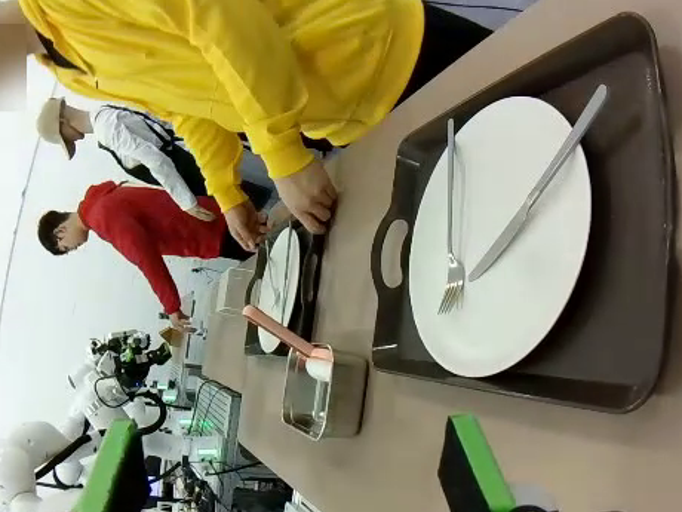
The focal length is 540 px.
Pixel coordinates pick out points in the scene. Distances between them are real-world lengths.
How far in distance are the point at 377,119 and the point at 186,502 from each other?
2.307 metres

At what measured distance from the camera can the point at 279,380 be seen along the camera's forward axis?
1038mm

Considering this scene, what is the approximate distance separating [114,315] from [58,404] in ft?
2.856

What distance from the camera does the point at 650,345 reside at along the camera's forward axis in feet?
1.042

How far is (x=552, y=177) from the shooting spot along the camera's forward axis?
411 millimetres

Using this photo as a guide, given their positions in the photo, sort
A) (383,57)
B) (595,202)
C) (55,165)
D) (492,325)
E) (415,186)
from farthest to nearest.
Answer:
(55,165)
(383,57)
(415,186)
(492,325)
(595,202)

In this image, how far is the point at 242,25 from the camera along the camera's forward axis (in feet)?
2.284

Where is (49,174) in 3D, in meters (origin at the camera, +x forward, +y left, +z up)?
(3.796, 2.284, 0.675)

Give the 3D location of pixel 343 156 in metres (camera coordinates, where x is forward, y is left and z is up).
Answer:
(0.939, -0.005, 0.175)

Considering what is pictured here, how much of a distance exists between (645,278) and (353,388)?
1.375 feet

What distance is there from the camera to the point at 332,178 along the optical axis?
0.971m

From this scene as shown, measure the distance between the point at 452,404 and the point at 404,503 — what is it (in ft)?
0.437

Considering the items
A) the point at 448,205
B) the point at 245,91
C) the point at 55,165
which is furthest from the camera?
the point at 55,165

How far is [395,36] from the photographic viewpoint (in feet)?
2.688

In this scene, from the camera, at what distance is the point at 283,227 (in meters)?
1.211

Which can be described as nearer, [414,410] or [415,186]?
[414,410]

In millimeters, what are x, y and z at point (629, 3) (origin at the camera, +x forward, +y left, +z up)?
(375, -245, 214)

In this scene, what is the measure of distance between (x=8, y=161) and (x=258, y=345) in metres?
3.589

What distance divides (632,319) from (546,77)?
0.233 m

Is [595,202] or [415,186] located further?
[415,186]

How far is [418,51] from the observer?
2.696ft

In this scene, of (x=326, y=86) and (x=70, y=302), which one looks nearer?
(x=326, y=86)

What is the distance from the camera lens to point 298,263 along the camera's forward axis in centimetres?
100.1
